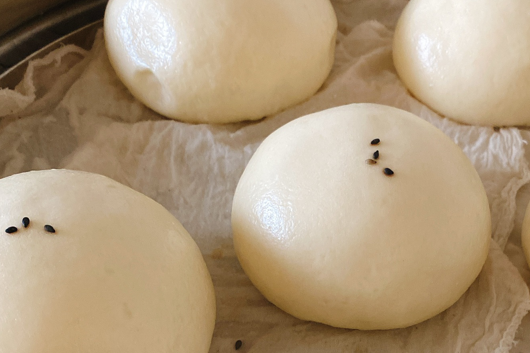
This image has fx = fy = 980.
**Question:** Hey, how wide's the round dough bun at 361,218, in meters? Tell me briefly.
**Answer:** Around 0.079 m, I'd say.

